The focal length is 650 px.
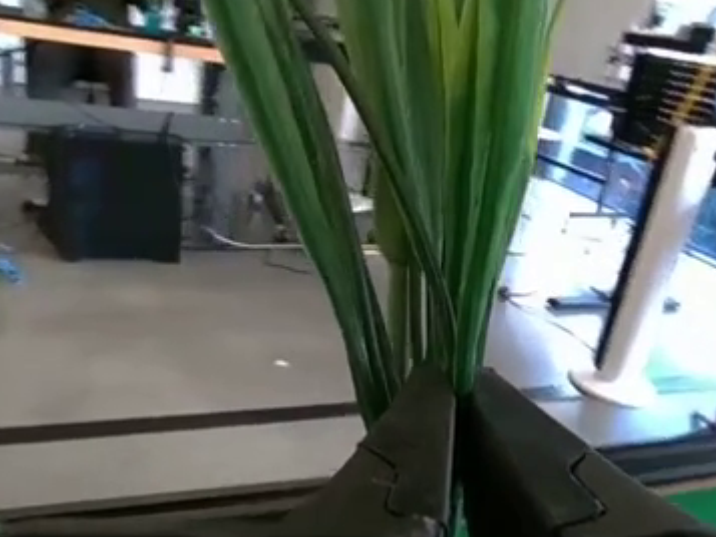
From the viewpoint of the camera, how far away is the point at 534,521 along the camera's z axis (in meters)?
0.060

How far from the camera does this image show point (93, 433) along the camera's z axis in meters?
1.709

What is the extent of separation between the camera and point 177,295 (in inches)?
100.02

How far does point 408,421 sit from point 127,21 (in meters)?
2.939

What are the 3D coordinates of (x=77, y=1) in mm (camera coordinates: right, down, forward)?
(-1102, -1050, 2618)

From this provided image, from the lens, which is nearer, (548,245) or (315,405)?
(315,405)

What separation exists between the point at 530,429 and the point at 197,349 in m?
2.191

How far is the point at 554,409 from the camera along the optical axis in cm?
211.5

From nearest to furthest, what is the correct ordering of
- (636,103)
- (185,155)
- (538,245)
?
(636,103) < (185,155) < (538,245)

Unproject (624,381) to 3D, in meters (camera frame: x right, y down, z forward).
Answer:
(0.975, 0.415, 2.317)

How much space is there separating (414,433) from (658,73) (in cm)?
250.0

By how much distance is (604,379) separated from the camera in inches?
91.45

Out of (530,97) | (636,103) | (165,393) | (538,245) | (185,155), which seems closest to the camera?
(530,97)

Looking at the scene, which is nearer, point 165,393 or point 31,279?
point 165,393

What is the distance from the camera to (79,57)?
9.044ft

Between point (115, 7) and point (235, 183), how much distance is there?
0.907 m

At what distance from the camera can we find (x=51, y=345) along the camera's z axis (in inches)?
81.60

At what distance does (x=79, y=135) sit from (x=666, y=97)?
7.061ft

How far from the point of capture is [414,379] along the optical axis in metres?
0.101

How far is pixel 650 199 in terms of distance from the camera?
209.5cm

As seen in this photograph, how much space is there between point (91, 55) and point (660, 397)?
8.620 ft

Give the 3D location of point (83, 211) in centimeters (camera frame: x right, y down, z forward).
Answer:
(-110.2, -22.7, 265.6)
